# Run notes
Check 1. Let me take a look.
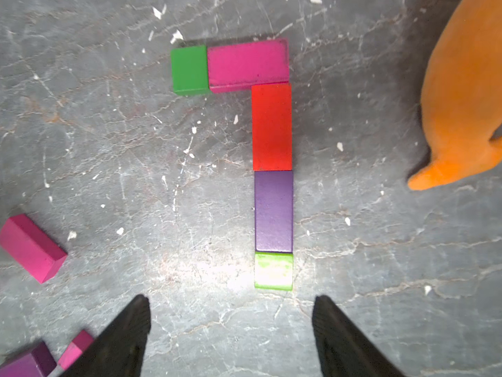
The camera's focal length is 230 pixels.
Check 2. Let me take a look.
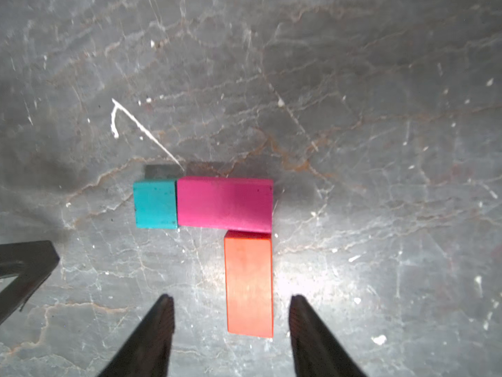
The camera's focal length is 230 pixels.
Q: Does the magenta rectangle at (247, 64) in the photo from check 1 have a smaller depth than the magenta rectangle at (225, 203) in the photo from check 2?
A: No
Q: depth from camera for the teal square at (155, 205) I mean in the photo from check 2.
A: 0.152 metres
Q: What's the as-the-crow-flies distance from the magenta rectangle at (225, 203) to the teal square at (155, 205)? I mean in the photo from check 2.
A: 0.047 metres
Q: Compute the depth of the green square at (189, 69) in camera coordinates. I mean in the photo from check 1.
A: 0.180 metres
